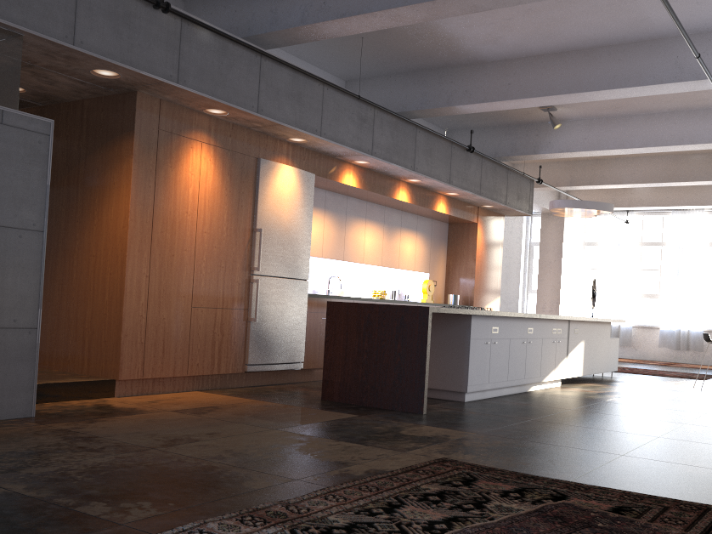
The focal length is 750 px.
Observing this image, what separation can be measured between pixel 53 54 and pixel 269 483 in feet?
12.9

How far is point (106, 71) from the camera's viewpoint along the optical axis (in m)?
6.26

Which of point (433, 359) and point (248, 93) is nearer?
point (248, 93)

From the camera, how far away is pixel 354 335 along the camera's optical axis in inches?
280

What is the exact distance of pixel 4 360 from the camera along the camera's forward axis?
209 inches

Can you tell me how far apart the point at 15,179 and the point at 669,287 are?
16577 millimetres

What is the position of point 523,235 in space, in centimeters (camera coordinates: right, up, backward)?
(463, 88, -2062)

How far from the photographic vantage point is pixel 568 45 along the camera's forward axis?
27.6 feet

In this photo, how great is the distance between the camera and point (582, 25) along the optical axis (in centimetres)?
783

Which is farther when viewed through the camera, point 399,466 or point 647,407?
point 647,407

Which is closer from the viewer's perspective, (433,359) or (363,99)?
(433,359)

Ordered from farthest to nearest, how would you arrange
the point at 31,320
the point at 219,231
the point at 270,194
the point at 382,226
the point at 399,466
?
the point at 382,226, the point at 270,194, the point at 219,231, the point at 31,320, the point at 399,466

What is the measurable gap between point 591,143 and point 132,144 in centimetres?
717

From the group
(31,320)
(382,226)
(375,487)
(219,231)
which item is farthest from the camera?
(382,226)

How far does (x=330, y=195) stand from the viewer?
10092 millimetres

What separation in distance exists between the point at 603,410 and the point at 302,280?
11.9 feet

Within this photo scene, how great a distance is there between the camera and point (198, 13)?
783 centimetres

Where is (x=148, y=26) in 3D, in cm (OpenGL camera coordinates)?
(-169, 195, -629)

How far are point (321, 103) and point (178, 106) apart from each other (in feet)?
5.41

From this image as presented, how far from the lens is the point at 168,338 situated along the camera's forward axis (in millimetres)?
7127

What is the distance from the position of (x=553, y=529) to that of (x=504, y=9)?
5813mm

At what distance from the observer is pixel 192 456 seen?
438cm

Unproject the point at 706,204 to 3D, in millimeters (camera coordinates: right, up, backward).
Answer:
(7372, 1316, -15592)
